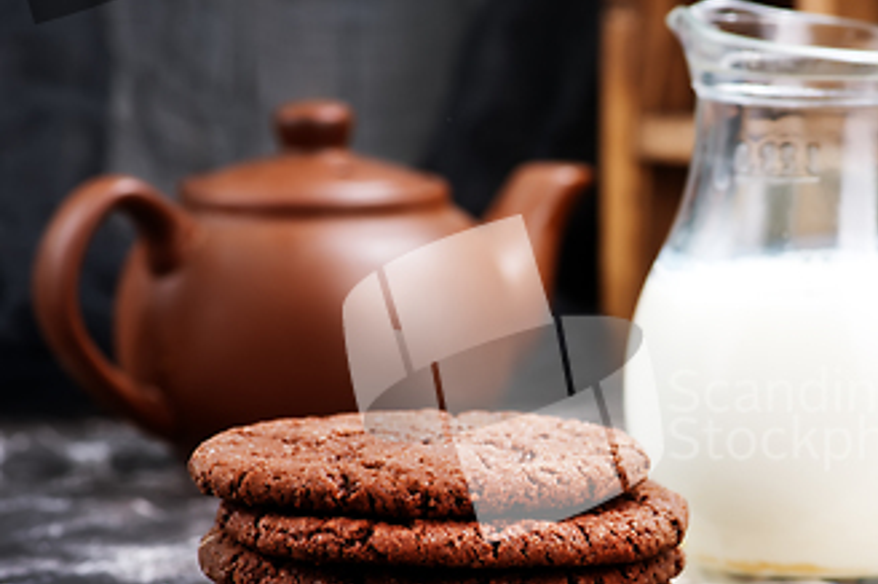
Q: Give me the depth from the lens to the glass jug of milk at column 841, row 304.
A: around 51.3 centimetres
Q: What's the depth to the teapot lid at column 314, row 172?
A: around 67.8 centimetres
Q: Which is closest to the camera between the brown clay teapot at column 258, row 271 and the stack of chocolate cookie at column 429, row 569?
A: the stack of chocolate cookie
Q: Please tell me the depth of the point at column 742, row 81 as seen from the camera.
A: around 52.6 centimetres
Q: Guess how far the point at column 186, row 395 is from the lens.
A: around 66.0 centimetres
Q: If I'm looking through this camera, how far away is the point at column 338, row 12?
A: around 88.0 centimetres
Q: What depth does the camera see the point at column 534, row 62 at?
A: around 88.0 centimetres
